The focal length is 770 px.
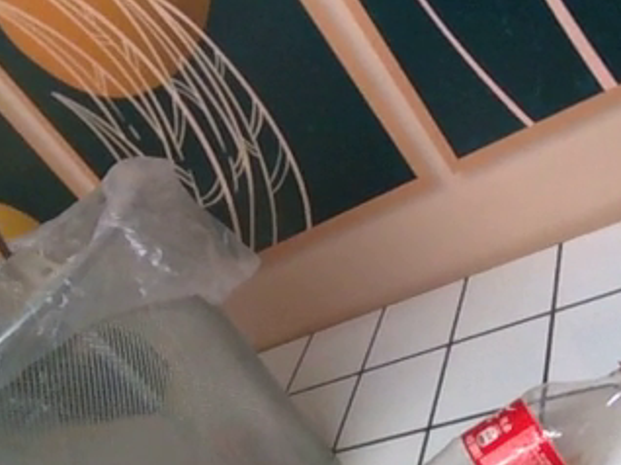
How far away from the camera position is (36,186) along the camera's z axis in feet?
2.853

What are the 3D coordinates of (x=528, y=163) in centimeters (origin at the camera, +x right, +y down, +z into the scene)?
(19.2, -6.1, 67.7)

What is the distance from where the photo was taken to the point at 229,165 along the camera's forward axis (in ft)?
2.548

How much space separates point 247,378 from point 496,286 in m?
0.266

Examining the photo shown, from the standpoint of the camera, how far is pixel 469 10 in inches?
24.53

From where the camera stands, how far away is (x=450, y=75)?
657mm

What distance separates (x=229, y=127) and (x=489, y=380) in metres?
0.342

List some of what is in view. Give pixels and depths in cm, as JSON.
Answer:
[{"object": "bin", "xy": [116, 462], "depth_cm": 48.4}, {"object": "red-labelled bottle", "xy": [524, 458], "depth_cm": 43.8}]

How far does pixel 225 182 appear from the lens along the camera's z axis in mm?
791

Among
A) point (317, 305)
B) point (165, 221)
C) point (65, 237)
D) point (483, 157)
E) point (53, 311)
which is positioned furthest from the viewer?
point (317, 305)

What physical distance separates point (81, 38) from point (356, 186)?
0.944 feet

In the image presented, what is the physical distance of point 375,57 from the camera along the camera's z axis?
66.9cm

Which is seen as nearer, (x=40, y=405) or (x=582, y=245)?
(x=40, y=405)

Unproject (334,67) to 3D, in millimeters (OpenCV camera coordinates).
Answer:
(22, -141, 685)

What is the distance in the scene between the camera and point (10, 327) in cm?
43.5

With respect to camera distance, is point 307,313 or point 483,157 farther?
point 307,313

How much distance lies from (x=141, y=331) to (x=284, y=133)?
0.302 meters

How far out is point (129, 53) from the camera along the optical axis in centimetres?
74.0
